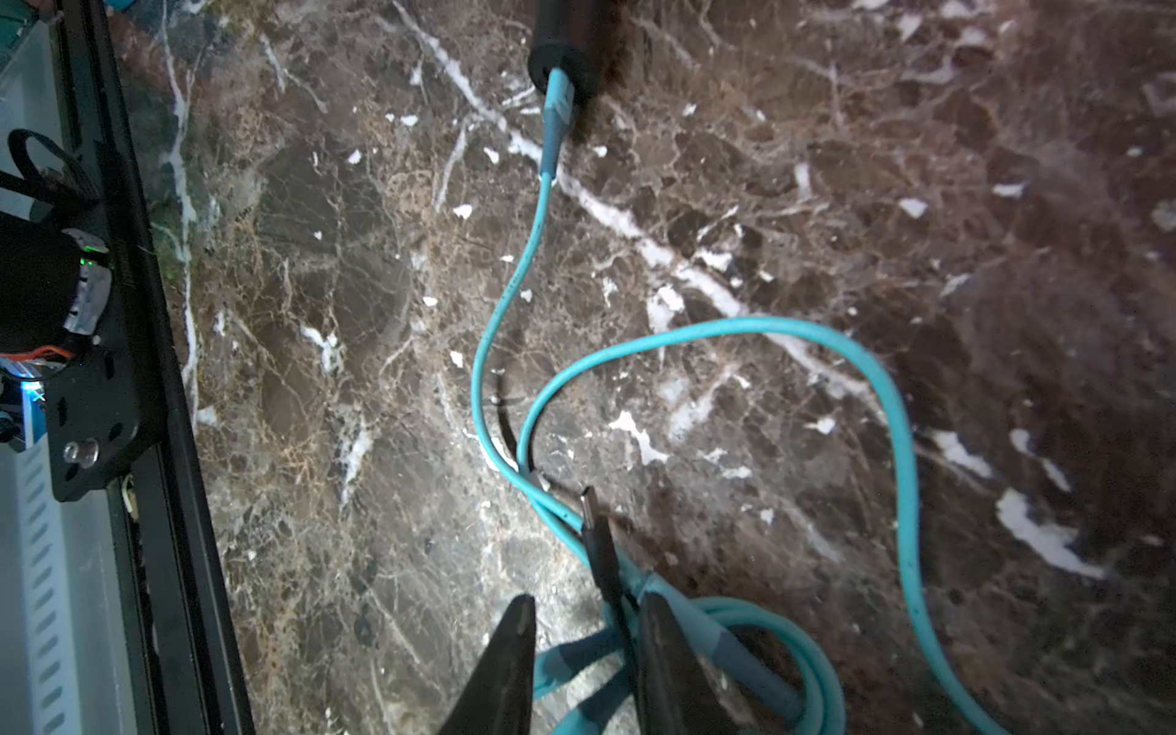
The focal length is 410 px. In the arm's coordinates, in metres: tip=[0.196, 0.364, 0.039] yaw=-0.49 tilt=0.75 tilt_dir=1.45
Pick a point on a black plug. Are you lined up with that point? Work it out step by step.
Black plug: pixel (589, 518)
Where the gripper would land, going straight down: (602, 596)
Error right in the picture: about -0.003 m
Error up in the picture: about 0.018 m
Picture right, in the arm's axes = (cos(yaw), sin(yaw)) = (cos(-0.49), sin(-0.49)) = (0.882, -0.471)
Picture up, in the arm's axes = (-sin(yaw), cos(yaw)) = (0.471, 0.882)
Move = error right * picture right + error up * picture up = -0.003 * (0.882, -0.471) + 0.018 * (0.471, 0.882) = (0.006, 0.017) m
Target = tip + move = (0.196, 0.364) + (0.006, 0.017) = (0.202, 0.381) m
Length of the move = sqrt(0.006^2 + 0.017^2) = 0.018 m
Lined up (within 0.02 m)? 0.018 < 0.02, so yes
